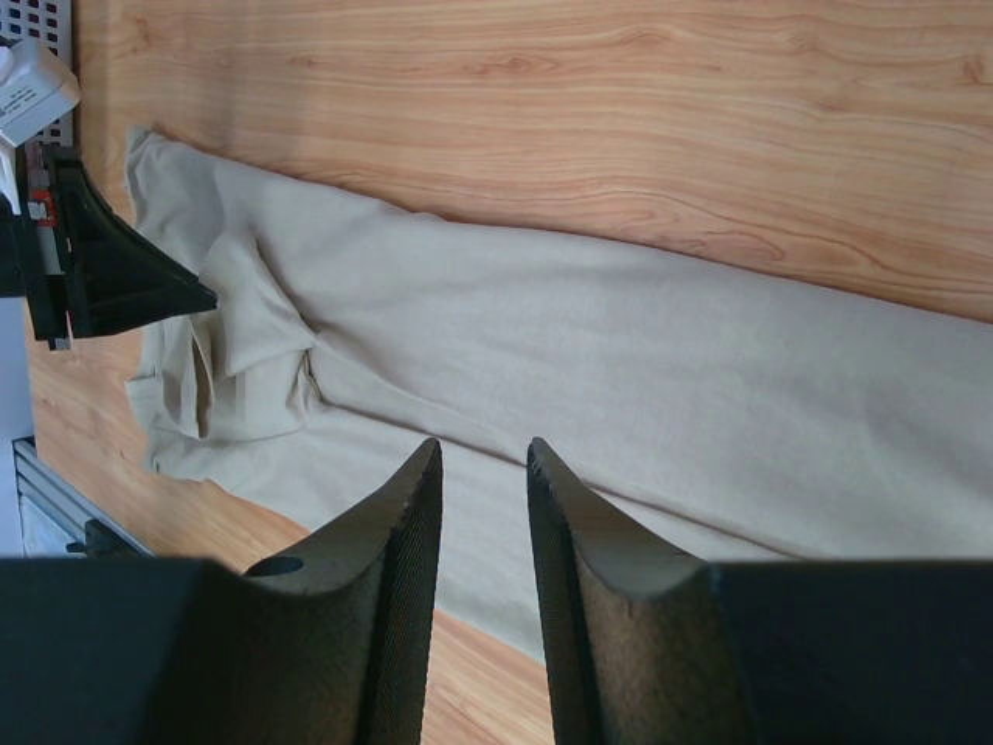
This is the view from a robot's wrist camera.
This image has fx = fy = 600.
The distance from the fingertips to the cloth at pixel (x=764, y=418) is 0.144 m.
